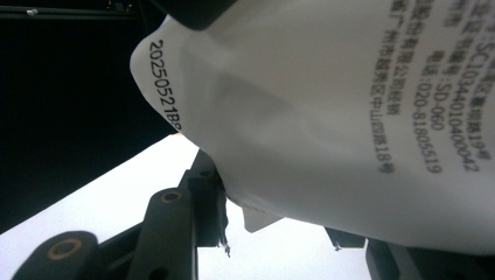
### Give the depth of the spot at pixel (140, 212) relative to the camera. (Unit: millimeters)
about 319 millimeters

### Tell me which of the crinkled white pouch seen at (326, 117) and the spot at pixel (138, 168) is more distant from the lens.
the spot at pixel (138, 168)

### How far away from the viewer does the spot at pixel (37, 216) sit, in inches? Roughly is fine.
about 13 inches

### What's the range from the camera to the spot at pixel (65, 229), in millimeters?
about 308 millimeters

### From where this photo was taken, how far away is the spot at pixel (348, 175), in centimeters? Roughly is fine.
about 6 centimeters

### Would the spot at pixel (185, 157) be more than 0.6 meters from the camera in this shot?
nope

